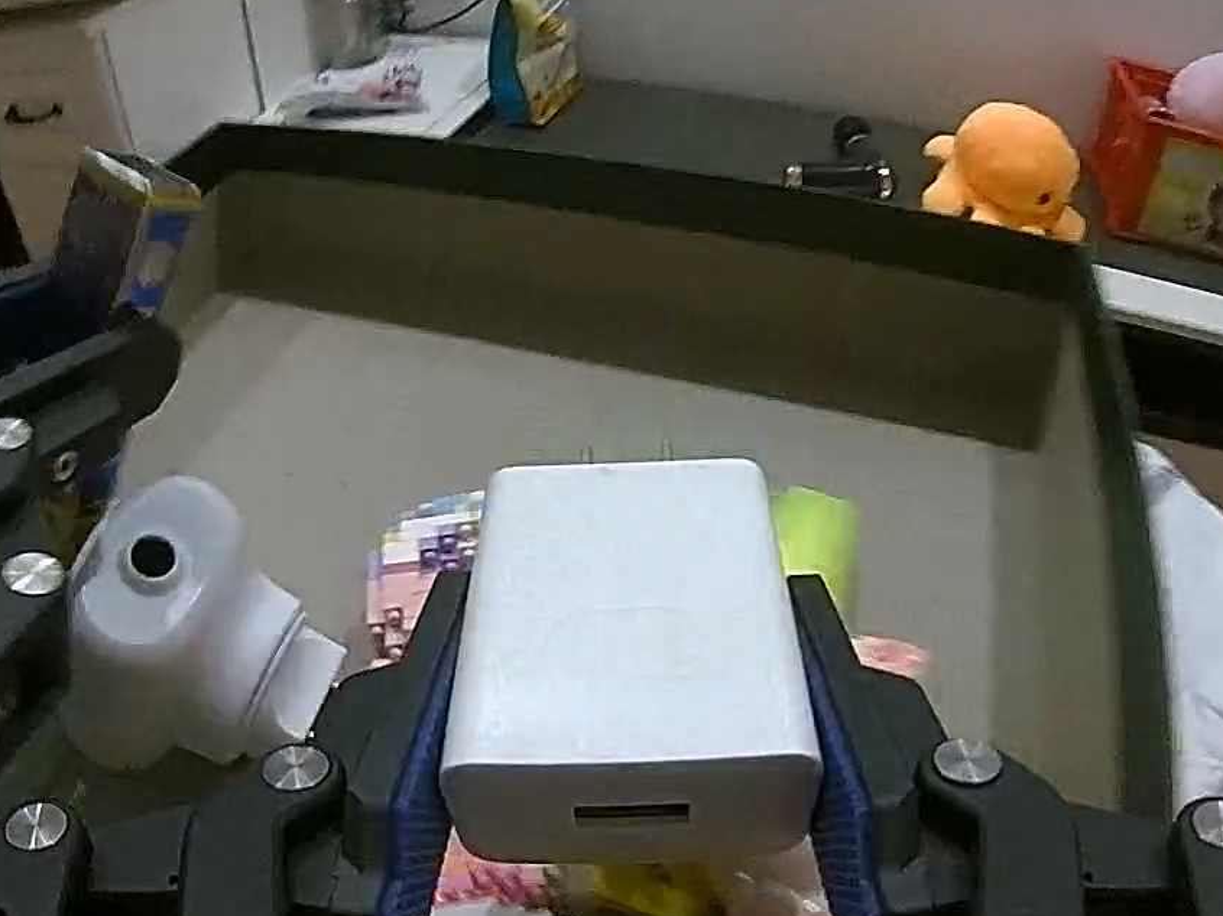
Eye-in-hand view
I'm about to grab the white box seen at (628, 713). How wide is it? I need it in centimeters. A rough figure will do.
4 cm
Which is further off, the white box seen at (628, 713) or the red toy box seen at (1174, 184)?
the red toy box
